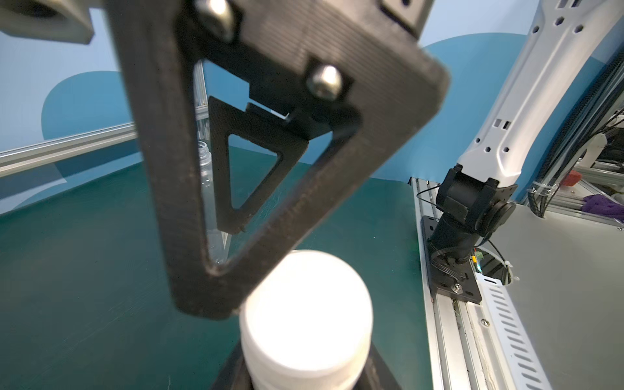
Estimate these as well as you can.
(1) is the spot at (532, 324) closer than 10 centimetres to the camera
Solution: No.
(2) Which of these is closer to the viewer: the spot at (138, 328) or the spot at (251, 131)? Answer in a sentence.
Solution: When the spot at (138, 328) and the spot at (251, 131) are compared by distance to the camera, the closer is the spot at (251, 131).
(3) From the camera's point of view, is the spot at (148, 332) or the spot at (120, 159) farther away? Answer in a sentence.
Solution: Comparing how far the spot at (120, 159) and the spot at (148, 332) are from the camera, the farther is the spot at (120, 159).
(4) Find how much deeper the spot at (534, 40) is than the spot at (222, 138) in this image. Answer in a sentence.
Solution: Along the optical axis, the spot at (534, 40) is offset behind the spot at (222, 138) by 11.7 centimetres.
(5) Kindly provide the distance between the spot at (120, 159) and the spot at (534, 40). Reply in plain English.
Solution: Straight-line distance, the spot at (120, 159) to the spot at (534, 40): 74.9 centimetres.
(6) Distance between the spot at (251, 131) and the spot at (222, 138) please
Answer in a sentence.
Solution: The direct distance between the spot at (251, 131) and the spot at (222, 138) works out to 1.7 centimetres.
